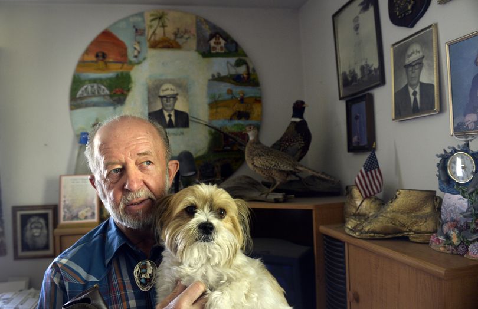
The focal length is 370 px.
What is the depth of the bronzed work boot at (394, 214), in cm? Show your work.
Endpoints: (344, 211), (440, 217)
Physical size ≈ 35.5 cm
Apparent size = √((440 - 344)² + (217 - 211)²) = 96 px
Depth = focal length × physical size / apparent size = 370 × 35.5 / 96 = 136.8 cm
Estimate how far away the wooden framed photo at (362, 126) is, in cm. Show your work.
Endpoints: (359, 96), (362, 152)
Physical size ≈ 31.6 cm
Apparent size = √((362 - 359)² + (152 - 96)²) = 56 px
Depth = focal length × physical size / apparent size = 370 × 31.6 / 56 = 208.8 cm
